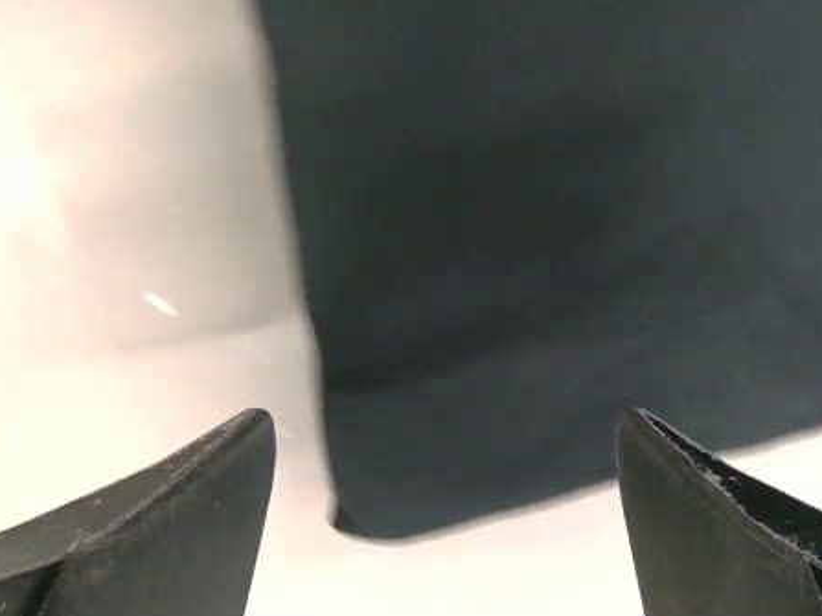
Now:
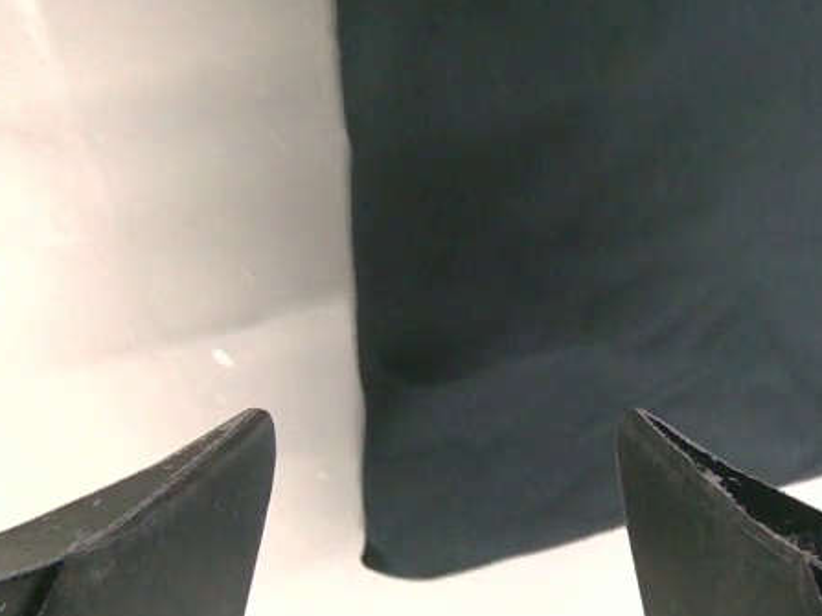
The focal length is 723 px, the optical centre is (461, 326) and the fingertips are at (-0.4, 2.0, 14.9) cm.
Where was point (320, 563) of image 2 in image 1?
[286, 526]
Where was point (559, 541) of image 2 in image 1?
[542, 498]
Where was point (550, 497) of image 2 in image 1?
[530, 451]
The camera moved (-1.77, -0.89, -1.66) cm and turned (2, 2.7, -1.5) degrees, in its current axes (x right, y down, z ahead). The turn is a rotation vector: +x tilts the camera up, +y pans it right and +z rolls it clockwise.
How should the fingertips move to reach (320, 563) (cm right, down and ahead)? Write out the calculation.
In image 1: (286, 526)
Lens distortion: small
With the camera's turn undone = (286, 526) rotated by (-2, -2.7, 1.5) degrees = (242, 551)
Parallax in x = 242 - 320 = -78 px
Pixels from centre = 242 - 461 = -219 px
Depth = (focal length * move right - pixels from centre * move ahead) / parallax = (723 * (-1.77) - (-219) * (-1.66)) / (-78) = (-1279.71 - 363.54) / (-78) = -1643.25 / (-78) = 21.1 cm
Right of the camera = (x - centre x) * depth / focal length = (320 - 461) * 21.1 / 723 = -4.1 cm
Down from the camera = (y - centre y) * depth / focal length = (563 - 326) * 21.1 / 723 = 6.9 cm
Offset = (right, down, depth) - fingertips = (-4.1, 6.9, 21.1) - (-0.4, 2.0, 14.9) = (-3.7, 4.9, 6.2) cm
Is that point where the fingertips would close? no
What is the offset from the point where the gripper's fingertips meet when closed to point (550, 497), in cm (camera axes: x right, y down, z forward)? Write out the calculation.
In image 1: (530, 451)
Lens distortion: small
With the camera's turn undone = (530, 451) rotated by (-2, -2.7, 1.5) degrees = (492, 478)
Parallax in x = 492 - 550 = -58 px
Pixels from centre = 492 - 461 = 31 px
Depth = (focal length * move right - pixels from centre * move ahead) / parallax = (723 * (-1.77) - 31 * (-1.66)) / (-58) = (-1279.71 - (-51.46)) / (-58) = -1228.25 / (-58) = 21.2 cm
Right of the camera = (x - centre x) * depth / focal length = (550 - 461) * 21.2 / 723 = 2.6 cm
Down from the camera = (y - centre y) * depth / focal length = (497 - 326) * 21.2 / 723 = 5.0 cm
Offset = (right, down, depth) - fingertips = (2.6, 5.0, 21.2) - (-0.4, 2.0, 14.9) = (3.0, 3.0, 6.3) cm
Is that point where the fingertips would close? no
